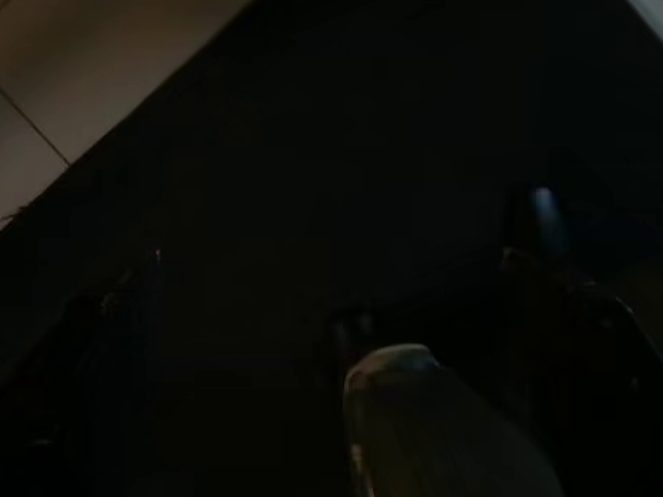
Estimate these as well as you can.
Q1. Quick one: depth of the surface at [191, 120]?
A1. 0.530 m

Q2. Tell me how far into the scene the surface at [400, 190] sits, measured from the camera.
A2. 0.539 m

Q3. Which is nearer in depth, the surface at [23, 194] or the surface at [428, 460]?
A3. the surface at [428, 460]

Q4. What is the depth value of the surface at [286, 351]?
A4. 0.546 m

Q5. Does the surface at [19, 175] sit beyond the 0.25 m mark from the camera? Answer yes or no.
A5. yes

